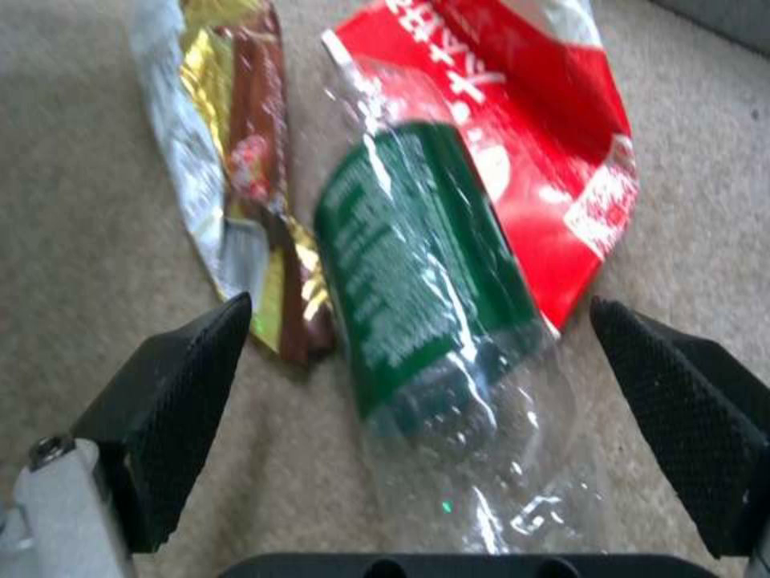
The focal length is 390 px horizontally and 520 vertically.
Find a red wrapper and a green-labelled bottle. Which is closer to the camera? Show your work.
Red wrapper: pixel (553, 136), depth: about 16.3 cm
Green-labelled bottle: pixel (418, 282), depth: about 10.0 cm
Depths: 10.0 < 16.3
Closer to the camera: green-labelled bottle
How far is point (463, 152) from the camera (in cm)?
12.0
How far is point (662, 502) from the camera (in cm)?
13.9
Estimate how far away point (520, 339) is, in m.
0.098
